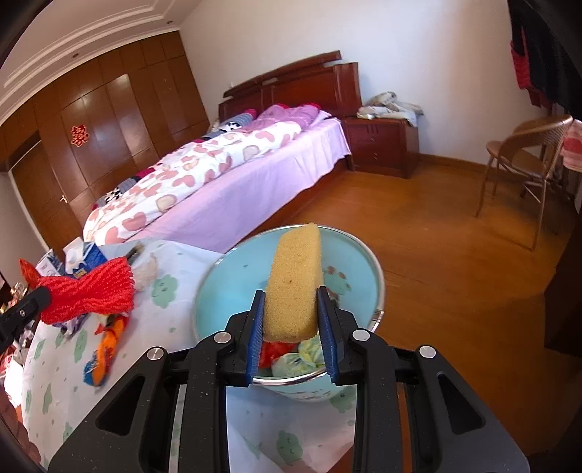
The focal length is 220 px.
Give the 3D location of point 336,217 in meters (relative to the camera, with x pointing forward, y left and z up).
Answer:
(1.362, -0.297, 0.131)

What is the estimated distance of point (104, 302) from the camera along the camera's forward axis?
127 mm

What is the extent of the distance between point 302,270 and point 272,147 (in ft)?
4.174

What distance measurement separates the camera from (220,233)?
1.094m

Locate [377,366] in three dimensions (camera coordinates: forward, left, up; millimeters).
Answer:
(60, -29, -41)

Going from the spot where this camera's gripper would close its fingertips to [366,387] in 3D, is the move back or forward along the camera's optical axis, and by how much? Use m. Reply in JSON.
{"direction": "back", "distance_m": 0.076}

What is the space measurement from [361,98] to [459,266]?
5.169 feet

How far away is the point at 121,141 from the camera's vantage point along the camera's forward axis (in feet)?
7.765

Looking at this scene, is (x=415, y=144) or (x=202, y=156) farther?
(x=415, y=144)

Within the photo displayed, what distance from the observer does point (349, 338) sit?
3.05 inches

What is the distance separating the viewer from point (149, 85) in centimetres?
234.3

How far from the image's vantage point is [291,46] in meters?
1.662

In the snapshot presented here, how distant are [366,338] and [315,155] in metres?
1.528

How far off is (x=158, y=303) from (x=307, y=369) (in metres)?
0.222

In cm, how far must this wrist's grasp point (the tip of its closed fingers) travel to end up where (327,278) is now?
22.8

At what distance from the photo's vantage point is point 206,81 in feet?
9.004

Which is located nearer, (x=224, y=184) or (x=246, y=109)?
(x=224, y=184)

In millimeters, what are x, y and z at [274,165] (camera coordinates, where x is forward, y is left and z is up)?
(1239, 76, 421)

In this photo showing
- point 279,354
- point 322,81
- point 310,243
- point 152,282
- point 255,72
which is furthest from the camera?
point 255,72

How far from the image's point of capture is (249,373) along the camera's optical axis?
0.068m

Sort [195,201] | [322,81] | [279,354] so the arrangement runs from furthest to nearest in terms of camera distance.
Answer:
[322,81] → [195,201] → [279,354]

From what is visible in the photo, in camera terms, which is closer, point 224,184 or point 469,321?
point 469,321

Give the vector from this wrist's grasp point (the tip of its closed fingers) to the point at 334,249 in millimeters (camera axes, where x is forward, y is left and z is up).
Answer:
(174, -62, 22)

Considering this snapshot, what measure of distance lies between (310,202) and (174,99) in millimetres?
3027

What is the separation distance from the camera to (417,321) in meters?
0.697

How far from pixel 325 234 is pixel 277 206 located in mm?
1061

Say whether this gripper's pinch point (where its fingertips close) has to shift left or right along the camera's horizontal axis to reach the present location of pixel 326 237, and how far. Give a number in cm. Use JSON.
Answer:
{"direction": "right", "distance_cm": 5.1}
